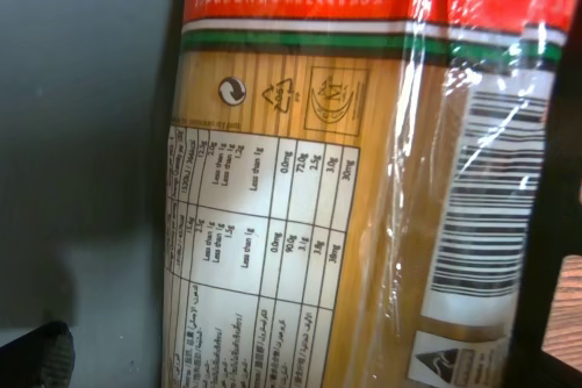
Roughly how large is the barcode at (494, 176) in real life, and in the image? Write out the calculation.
Physical size ≈ 3.5 cm
Opposite edges: (471, 296), (511, 94)
Size in pixels = √((511 − 471)² + (296 − 94)²) = 206 px
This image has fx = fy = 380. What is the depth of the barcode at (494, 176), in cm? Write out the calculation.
Depth = focal length × physical size / size in pixels = 380 × 3.5 / 206 = 6.5 cm
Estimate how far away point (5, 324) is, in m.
0.102
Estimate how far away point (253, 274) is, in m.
0.077
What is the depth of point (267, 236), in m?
0.075
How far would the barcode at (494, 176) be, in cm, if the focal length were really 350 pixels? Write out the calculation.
Depth = focal length × physical size / size in pixels = 350 × 3.5 / 206 = 5.9 cm
